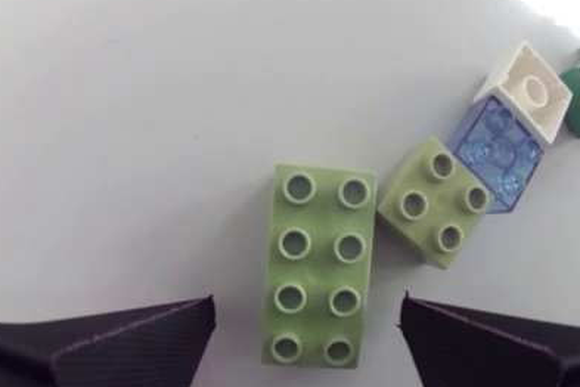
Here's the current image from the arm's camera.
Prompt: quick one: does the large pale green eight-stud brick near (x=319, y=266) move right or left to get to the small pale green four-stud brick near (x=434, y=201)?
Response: right

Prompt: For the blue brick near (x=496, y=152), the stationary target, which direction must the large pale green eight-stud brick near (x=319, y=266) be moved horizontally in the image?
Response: right

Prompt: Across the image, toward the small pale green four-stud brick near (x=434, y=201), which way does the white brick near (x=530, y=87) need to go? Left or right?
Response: left

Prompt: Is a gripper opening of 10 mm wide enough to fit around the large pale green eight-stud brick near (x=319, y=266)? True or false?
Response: false

